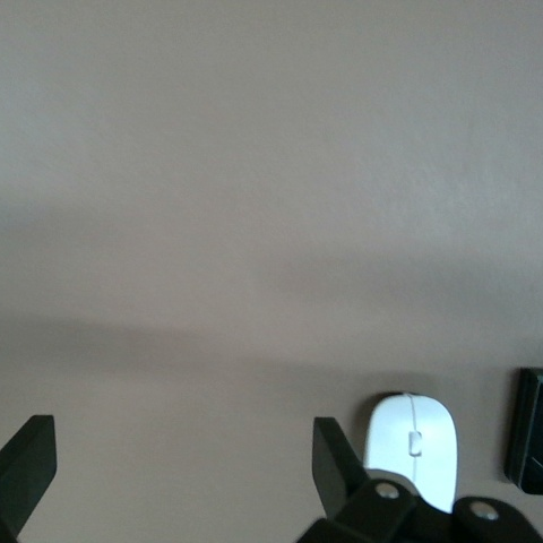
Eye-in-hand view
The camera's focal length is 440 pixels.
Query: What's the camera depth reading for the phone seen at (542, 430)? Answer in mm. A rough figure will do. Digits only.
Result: 282
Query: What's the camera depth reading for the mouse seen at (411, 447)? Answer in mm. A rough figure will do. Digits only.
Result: 277
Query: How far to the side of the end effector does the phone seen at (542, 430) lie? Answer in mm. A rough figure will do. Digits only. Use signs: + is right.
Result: 225
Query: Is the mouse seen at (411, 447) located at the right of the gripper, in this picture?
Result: yes
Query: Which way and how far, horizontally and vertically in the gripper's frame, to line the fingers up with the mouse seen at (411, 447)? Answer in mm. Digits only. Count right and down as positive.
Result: [137, 56]
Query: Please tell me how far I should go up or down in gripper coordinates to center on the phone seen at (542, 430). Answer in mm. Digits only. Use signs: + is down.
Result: 48
